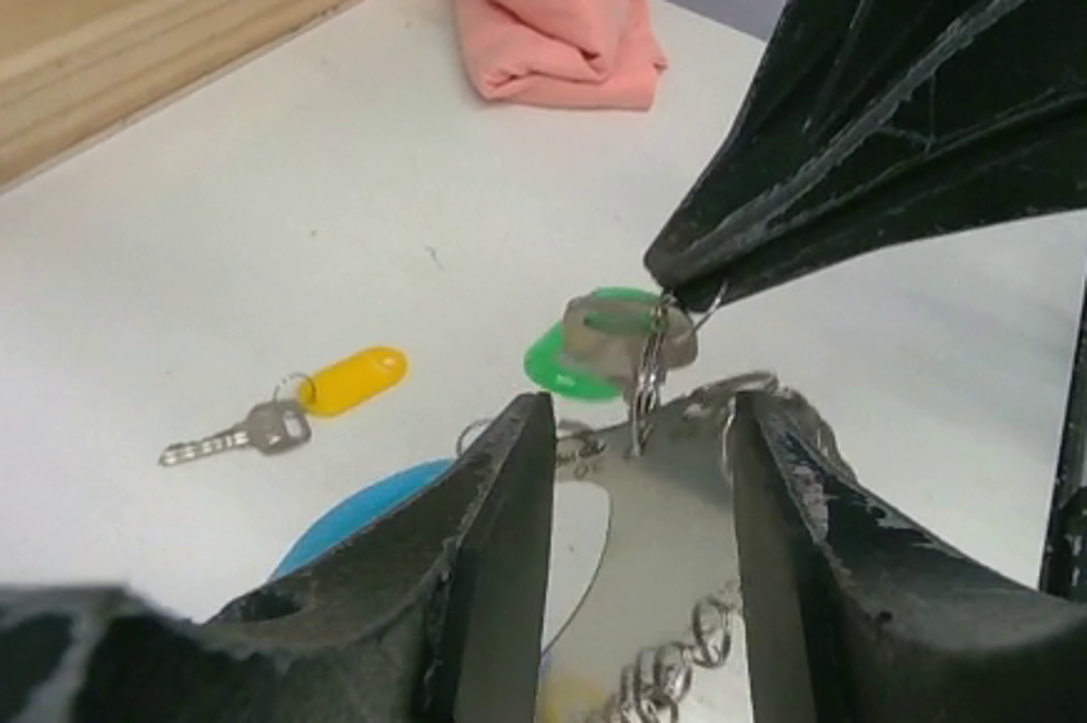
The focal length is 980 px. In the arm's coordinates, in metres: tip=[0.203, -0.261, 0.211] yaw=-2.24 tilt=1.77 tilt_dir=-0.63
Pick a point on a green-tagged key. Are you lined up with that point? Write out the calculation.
Green-tagged key: pixel (604, 347)
Going straight down, the gripper lands: below the picture
Gap right in the picture ≈ -0.005 m
Gap up in the picture ≈ 0.024 m
Picture right, in the arm's axes = (cos(yaw), sin(yaw)) = (cos(-2.24), sin(-2.24)) = (-0.620, -0.784)
Picture up, in the arm's axes = (-sin(yaw), cos(yaw)) = (0.784, -0.620)
Move = gap right × picture right + gap up × picture up = -0.005 × (-0.620, -0.784) + 0.024 × (0.784, -0.620) = (0.022, -0.011) m
Target = tip + move = (0.203, -0.261) + (0.022, -0.011) = (0.225, -0.272) m
Distance to move = √(0.022² + (-0.011)²) = 0.025 m
Lined up (within 0.02 m)? 0.025 ≥ 0.02, so no
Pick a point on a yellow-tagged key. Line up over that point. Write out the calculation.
Yellow-tagged key: pixel (317, 392)
Going straight down, the gripper lands: below the picture
Gap right in the picture ≈ -0.097 m
Gap up in the picture ≈ 0.171 m
Picture right, in the arm's axes = (cos(yaw), sin(yaw)) = (cos(-2.24), sin(-2.24)) = (-0.620, -0.784)
Picture up, in the arm's axes = (-sin(yaw), cos(yaw)) = (0.784, -0.620)
Move = gap right × picture right + gap up × picture up = -0.097 × (-0.620, -0.784) + 0.171 × (0.784, -0.620) = (0.194, -0.030) m
Target = tip + move = (0.203, -0.261) + (0.194, -0.030) = (0.397, -0.291) m
Distance to move = √(0.194² + (-0.030)²) = 0.196 m
Lined up already (within 0.02 m)? 0.196 ≥ 0.02, so no
